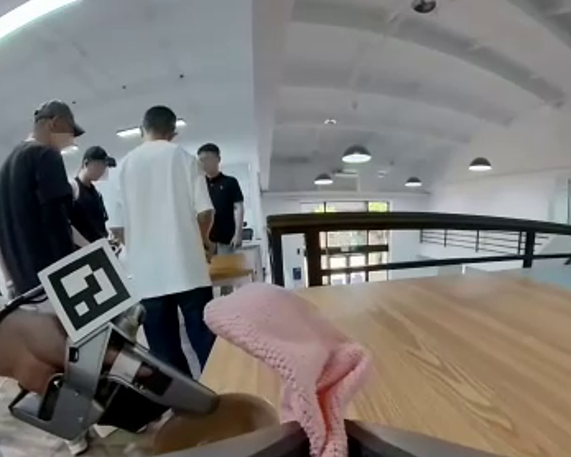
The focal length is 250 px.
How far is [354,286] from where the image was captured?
31.32 inches

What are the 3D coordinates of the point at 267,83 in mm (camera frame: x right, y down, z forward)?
(-181, -1243, 2102)

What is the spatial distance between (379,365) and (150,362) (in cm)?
30.8

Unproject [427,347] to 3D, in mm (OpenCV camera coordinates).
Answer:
(243, 199, 348)

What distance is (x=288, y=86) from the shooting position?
14.472 ft

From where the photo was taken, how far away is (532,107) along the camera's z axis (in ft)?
12.328

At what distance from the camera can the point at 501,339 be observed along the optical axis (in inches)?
12.88

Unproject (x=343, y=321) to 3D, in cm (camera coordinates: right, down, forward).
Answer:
(12.5, 20.4, 51.0)

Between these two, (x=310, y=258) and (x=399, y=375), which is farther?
(x=310, y=258)

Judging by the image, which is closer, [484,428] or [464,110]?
[484,428]

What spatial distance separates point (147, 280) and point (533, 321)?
1528mm

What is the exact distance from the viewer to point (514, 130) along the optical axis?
4438 mm

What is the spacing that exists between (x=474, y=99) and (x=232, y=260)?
5633 mm

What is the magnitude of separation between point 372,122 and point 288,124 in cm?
187.5

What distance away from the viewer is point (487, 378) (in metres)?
0.230

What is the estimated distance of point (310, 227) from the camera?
100.9 cm

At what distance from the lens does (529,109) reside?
152.40 inches

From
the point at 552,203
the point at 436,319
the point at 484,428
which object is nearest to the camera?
the point at 484,428

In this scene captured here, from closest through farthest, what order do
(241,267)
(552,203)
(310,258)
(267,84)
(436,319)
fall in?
(436,319) → (310,258) → (241,267) → (267,84) → (552,203)

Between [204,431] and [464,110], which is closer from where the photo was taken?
[204,431]

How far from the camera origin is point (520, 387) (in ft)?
0.631

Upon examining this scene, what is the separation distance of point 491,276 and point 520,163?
19.814ft

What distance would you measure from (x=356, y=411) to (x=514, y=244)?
6769 mm
